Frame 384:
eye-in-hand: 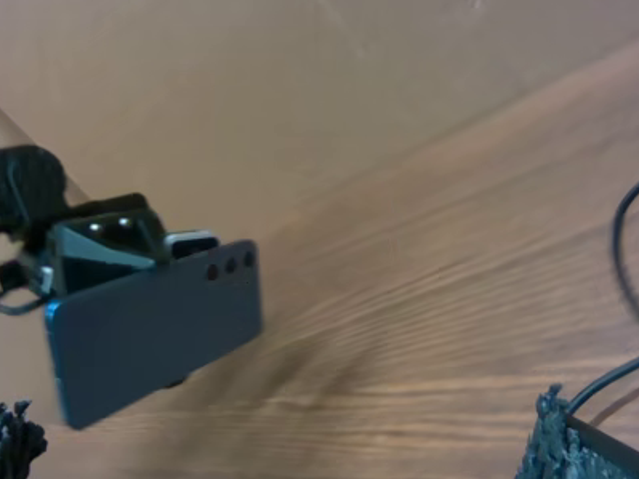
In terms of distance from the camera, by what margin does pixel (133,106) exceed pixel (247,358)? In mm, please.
about 270 millimeters
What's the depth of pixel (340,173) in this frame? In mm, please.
about 757 millimeters
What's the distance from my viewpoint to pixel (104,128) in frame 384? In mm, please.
about 891 millimeters
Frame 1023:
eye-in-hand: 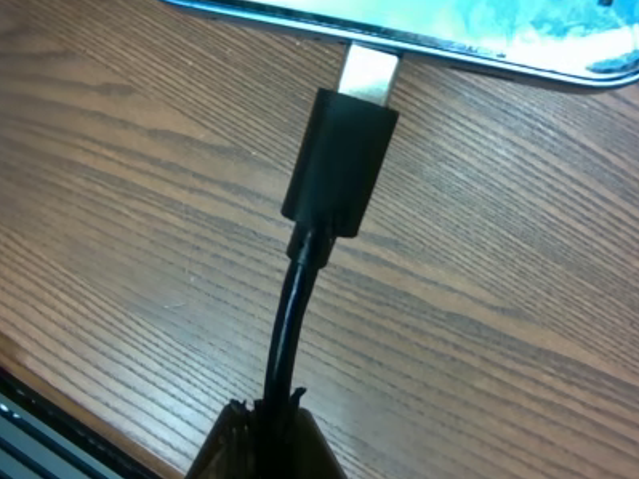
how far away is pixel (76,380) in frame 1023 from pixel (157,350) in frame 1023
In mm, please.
about 62 millimeters
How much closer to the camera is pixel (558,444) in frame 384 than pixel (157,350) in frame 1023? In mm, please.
225 millimeters
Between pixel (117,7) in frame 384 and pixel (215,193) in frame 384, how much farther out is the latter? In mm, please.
about 169 millimeters
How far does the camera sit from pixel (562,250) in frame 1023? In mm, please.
about 281 millimeters
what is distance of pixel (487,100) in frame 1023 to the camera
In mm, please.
about 278 millimeters
